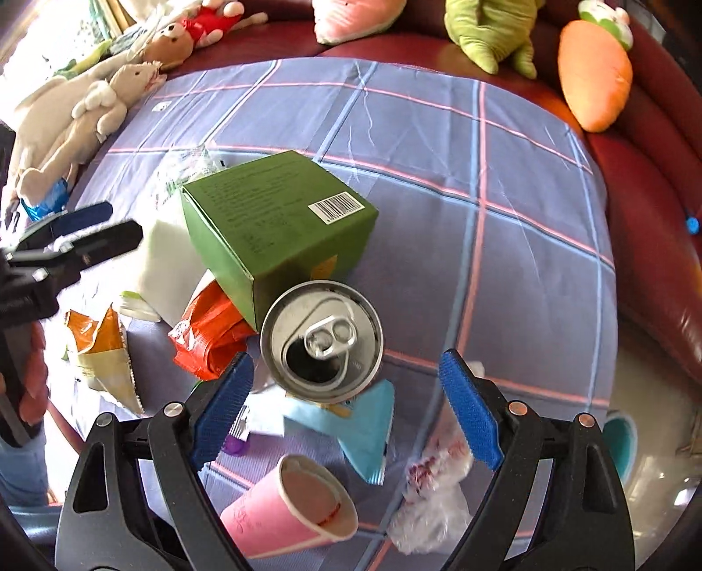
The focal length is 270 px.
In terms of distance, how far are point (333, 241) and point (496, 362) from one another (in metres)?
0.16

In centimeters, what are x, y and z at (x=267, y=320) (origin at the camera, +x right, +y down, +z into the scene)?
(-3.6, 1.7, 11.8)

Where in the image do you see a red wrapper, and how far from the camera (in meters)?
[206,334], 0.160 meters

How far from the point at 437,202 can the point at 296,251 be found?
166 mm

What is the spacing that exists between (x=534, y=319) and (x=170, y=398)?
1.126 ft

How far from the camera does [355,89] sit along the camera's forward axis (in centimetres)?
30.6

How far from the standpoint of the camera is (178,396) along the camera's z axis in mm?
198

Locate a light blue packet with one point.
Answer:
[359, 430]

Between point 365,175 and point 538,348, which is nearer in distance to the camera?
point 538,348

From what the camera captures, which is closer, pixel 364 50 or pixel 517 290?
pixel 517 290

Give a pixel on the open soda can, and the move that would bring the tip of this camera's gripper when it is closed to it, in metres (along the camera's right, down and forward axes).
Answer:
[322,342], offset (-0.012, -0.011, -0.014)

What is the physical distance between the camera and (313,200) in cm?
16.1

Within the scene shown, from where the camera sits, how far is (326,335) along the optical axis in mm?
116

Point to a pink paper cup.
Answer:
[294, 509]

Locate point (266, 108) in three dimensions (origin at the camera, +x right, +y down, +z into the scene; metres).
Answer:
(-0.111, -0.242, 0.306)

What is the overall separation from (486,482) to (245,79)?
0.62 metres

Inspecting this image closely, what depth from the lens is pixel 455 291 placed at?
214mm

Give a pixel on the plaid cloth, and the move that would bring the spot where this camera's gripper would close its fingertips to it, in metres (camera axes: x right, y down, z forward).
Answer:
(504, 175), offset (0.176, -0.157, 0.120)

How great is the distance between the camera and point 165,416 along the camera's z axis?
0.06 meters

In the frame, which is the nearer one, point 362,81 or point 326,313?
point 326,313

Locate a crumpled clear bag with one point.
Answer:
(434, 496)

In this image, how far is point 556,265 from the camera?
0.21m

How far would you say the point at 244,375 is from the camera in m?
0.10
